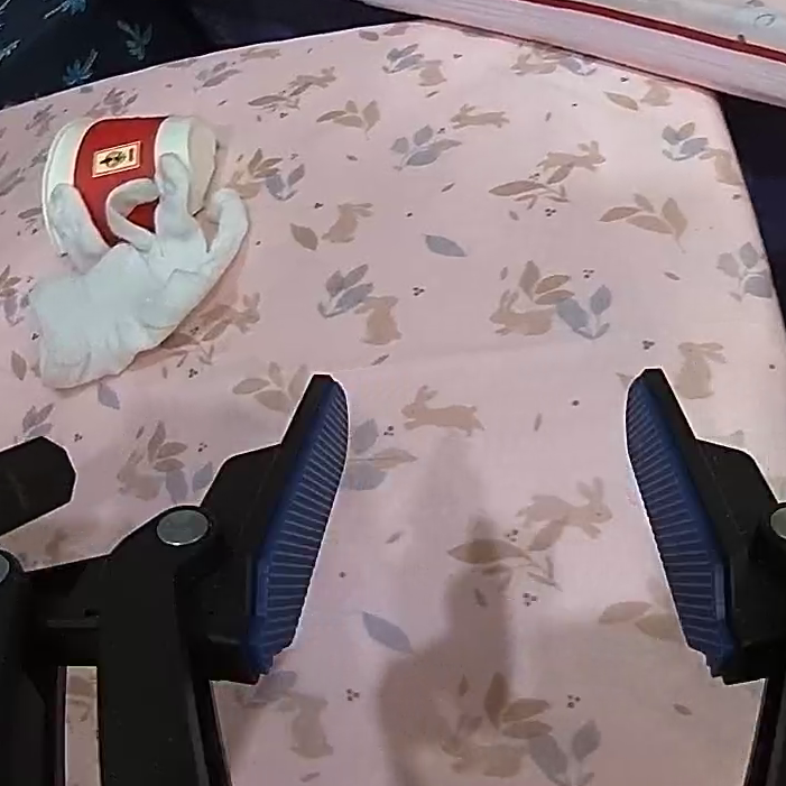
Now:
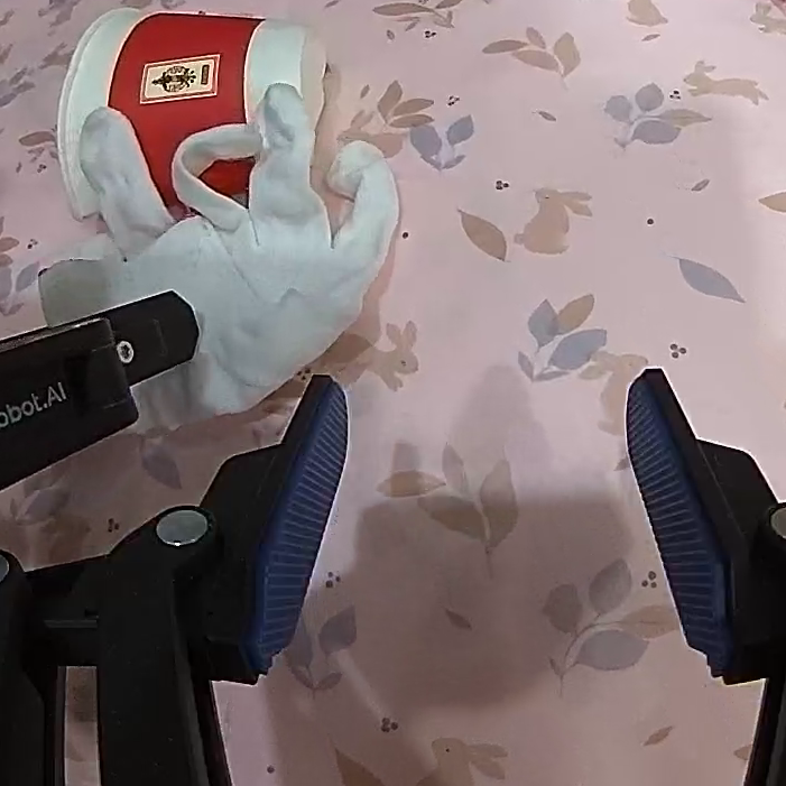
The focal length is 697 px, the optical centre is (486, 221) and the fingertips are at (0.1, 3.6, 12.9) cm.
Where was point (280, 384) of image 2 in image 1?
[173, 328]
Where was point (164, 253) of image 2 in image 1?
[105, 269]
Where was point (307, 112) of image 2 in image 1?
[190, 171]
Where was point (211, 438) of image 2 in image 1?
[138, 376]
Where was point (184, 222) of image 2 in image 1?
[116, 247]
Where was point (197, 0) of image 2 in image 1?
[136, 108]
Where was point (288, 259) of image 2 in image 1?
[179, 260]
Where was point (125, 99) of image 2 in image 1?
[82, 176]
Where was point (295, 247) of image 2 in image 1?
[184, 253]
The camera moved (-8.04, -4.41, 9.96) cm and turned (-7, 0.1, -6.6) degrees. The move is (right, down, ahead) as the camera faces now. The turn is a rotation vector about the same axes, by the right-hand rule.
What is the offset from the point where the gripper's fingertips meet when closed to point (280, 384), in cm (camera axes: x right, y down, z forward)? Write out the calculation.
Match in image 1: (173, 328)
Lens distortion: noticeable, but triangulation still works here
With the camera's turn undone = (173, 328) rotated by (7, -0.1, 6.6) degrees = (169, 206)
Shift in y = 206 − 384 = -178 px
Pixels from centre = 206 − 221 = -15 px
Depth = (focal length × move down − pixels from centre × move ahead) ÷ shift = (697 × (-4.41) − (-15) × 9.96) ÷ (-178) = (-3073.77 − (-149.4)) ÷ (-178) = -2924.37 ÷ (-178) = 16.4 cm
Right of the camera ≈ -5.1 cm
Down from the camera ≈ 4.0 cm
From the fingertips = (right, down, depth) − fingertips = (-5.1, 4.0, 16.4) − (0.1, 3.6, 12.9) = (-5.2, 0.4, 3.5) cm
Is that point where the fingertips would close? no
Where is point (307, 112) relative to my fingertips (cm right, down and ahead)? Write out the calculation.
Match in image 1: (190, 171)
Lens distortion: too large to triangulate
Estimated depth ≈ 19.2 cm
Right of the camera ≈ -5.1 cm
Down from the camera ≈ -3.1 cm
From the fingertips = (right, down, depth) − fingertips = (-5.1, -3.1, 19.2) − (0.1, 3.6, 12.9) = (-5.2, -6.7, 6.3) cm
Is that point where the fingertips would close? no
